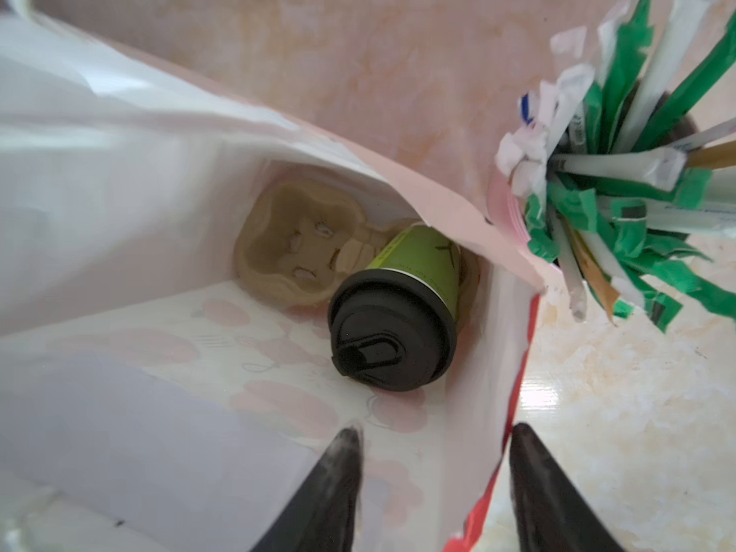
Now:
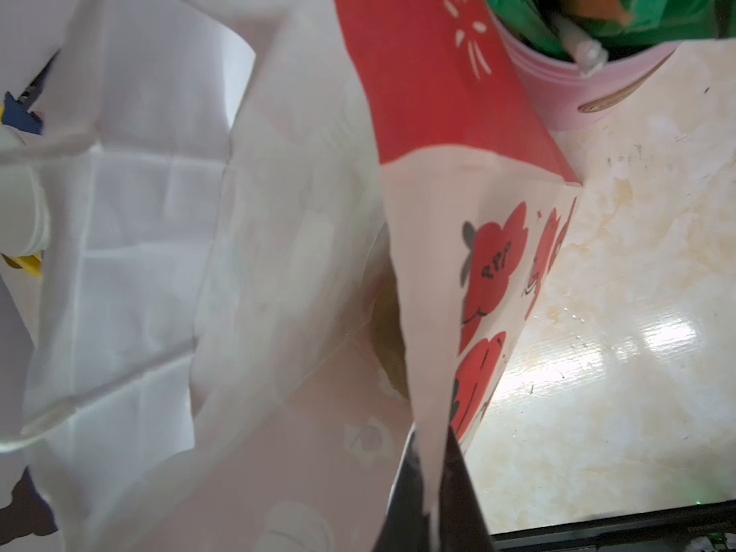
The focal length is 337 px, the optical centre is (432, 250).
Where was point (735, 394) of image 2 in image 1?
[585, 486]
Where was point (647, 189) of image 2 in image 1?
[567, 318]
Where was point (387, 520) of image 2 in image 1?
moved
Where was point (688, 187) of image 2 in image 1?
[594, 327]
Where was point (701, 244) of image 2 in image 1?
[592, 371]
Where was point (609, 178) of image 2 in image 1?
[544, 300]
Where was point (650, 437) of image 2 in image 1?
hidden
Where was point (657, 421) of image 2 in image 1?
hidden
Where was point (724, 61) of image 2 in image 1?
hidden
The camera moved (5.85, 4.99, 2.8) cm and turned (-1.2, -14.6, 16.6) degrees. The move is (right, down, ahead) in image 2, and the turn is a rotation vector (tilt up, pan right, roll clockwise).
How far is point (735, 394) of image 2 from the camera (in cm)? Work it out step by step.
Match in image 1: (585, 486)
Lens distortion: small, but non-square pixels can throw off triangulation
Estimated depth ≈ 27.2 cm
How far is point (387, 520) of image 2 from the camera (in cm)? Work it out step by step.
Match in image 1: it moved, so can't triangulate
Estimated depth ≈ 6.4 cm
